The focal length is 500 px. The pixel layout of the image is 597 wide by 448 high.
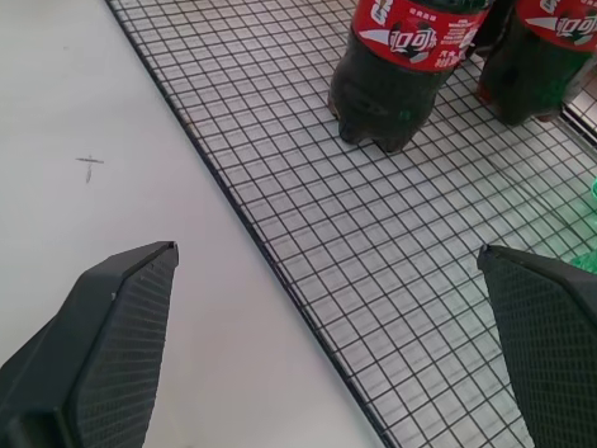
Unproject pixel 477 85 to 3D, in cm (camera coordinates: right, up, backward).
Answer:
(13.4, 10.3, -37.5)

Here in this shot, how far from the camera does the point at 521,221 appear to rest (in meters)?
0.307

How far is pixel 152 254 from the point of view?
3.53 inches

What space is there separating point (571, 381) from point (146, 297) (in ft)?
0.219

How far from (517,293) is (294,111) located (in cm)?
24.5

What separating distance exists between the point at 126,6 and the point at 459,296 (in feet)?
0.928

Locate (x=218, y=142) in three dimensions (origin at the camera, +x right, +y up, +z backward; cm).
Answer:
(-4.6, 4.7, -28.5)

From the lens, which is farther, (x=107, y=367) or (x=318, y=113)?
(x=318, y=113)

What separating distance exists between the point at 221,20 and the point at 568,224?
268 mm

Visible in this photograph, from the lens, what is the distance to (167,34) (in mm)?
328

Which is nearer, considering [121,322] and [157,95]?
[121,322]

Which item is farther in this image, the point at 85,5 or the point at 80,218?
the point at 85,5

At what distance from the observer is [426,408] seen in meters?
0.225

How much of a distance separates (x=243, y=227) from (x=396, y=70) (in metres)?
0.112

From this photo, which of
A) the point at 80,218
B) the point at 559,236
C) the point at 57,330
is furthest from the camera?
the point at 559,236

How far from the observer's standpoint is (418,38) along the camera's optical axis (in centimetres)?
24.0

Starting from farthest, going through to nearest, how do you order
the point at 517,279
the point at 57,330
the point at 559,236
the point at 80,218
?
the point at 559,236 → the point at 80,218 → the point at 517,279 → the point at 57,330

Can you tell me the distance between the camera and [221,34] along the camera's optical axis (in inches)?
13.45

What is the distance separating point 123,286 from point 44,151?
21.2cm

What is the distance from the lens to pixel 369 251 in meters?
0.266

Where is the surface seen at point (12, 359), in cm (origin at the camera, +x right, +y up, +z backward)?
(-3.6, -1.7, -6.1)

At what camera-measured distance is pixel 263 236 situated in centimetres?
25.5

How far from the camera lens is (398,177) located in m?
0.304
